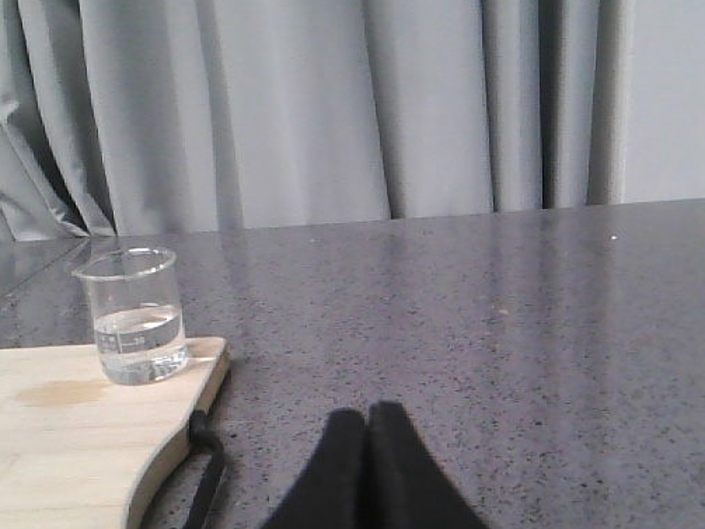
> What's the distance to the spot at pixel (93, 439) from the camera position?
About 12.2 inches
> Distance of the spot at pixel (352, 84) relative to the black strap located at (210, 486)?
About 19.3 inches
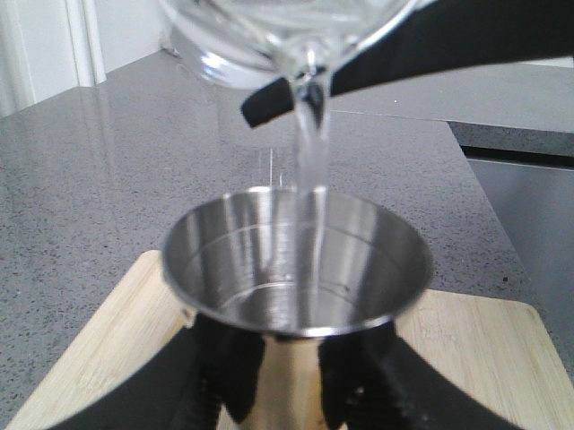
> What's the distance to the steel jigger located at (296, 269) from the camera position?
About 4.1 inches
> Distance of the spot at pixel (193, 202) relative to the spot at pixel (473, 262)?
About 10.3 inches
